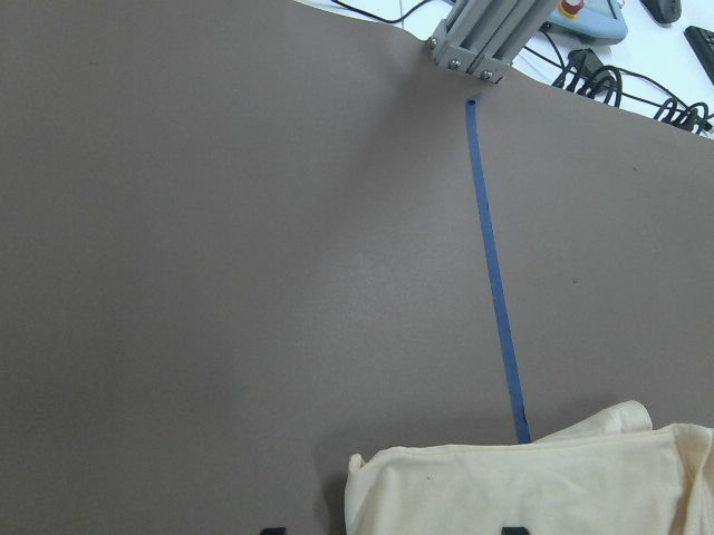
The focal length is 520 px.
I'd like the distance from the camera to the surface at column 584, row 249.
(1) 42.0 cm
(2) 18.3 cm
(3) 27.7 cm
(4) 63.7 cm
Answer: (1) 42.0 cm
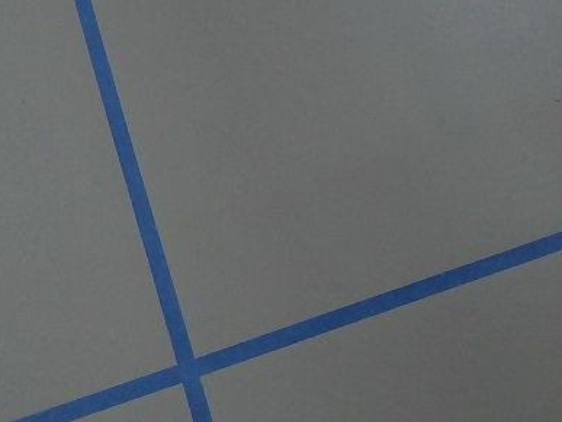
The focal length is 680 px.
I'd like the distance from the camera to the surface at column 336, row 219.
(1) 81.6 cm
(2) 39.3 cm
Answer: (2) 39.3 cm
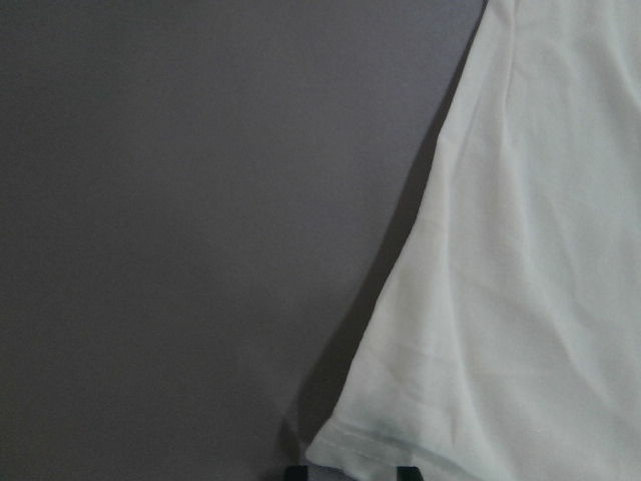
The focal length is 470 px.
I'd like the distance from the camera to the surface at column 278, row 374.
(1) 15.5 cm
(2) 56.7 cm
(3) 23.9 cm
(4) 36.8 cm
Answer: (1) 15.5 cm
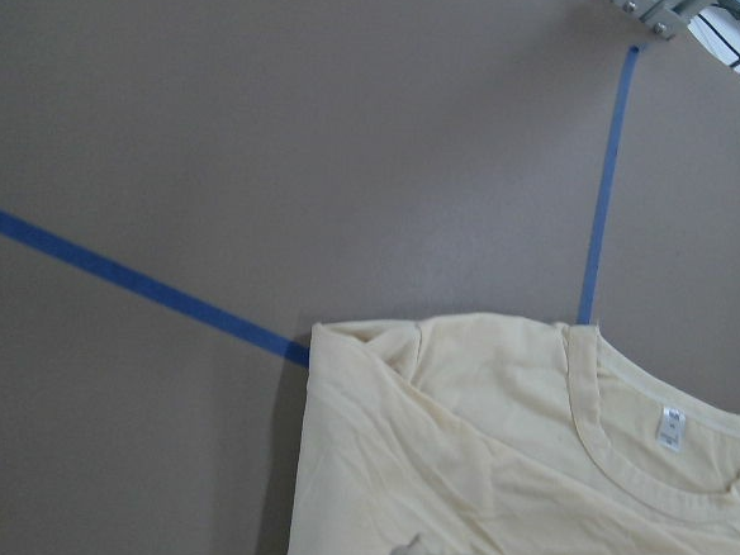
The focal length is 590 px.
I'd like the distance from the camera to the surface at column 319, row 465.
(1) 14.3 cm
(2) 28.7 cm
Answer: (2) 28.7 cm
